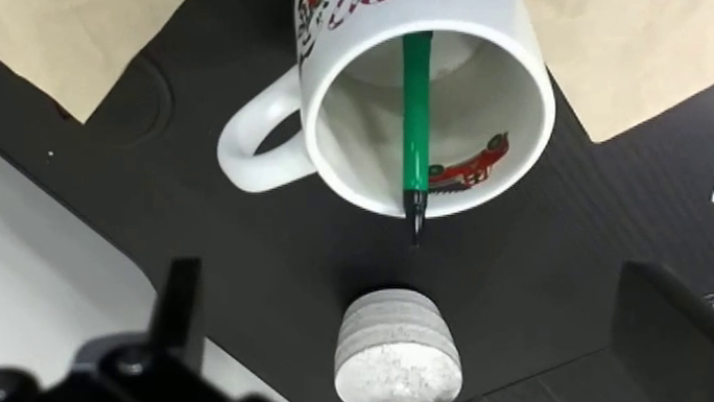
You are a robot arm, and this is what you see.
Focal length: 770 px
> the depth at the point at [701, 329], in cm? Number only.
13.7
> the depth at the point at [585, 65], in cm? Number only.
40.1
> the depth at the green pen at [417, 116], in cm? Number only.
33.1
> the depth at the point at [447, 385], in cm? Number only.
47.7
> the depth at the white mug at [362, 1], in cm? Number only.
27.8
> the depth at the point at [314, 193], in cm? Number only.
44.7
